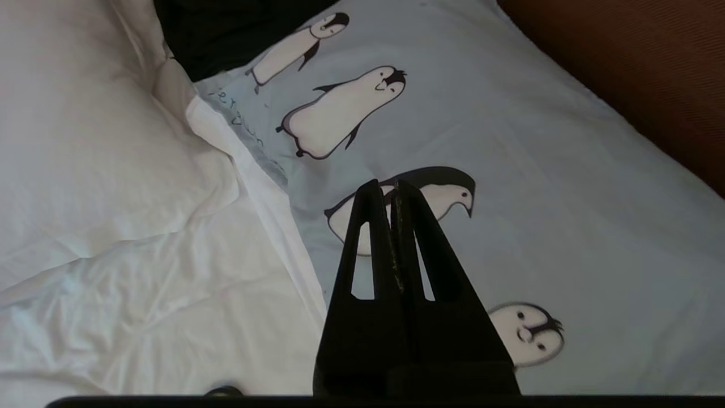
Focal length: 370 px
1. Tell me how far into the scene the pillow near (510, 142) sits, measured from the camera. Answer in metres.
Relative to the camera, the pillow near (510, 142) sits at a depth of 0.282 metres.
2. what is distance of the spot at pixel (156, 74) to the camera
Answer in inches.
Measured from the camera, the spot at pixel (156, 74) is 27.1 inches away.
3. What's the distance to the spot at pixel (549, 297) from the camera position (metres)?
Relative to the camera, the spot at pixel (549, 297) sits at a depth of 0.249 metres.
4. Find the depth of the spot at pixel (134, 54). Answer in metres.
The spot at pixel (134, 54) has a depth from the camera of 0.636 metres.
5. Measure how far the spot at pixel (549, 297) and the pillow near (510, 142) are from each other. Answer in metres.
The segment joining the spot at pixel (549, 297) and the pillow near (510, 142) has a length of 0.117 metres.
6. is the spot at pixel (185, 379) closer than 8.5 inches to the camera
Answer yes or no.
no
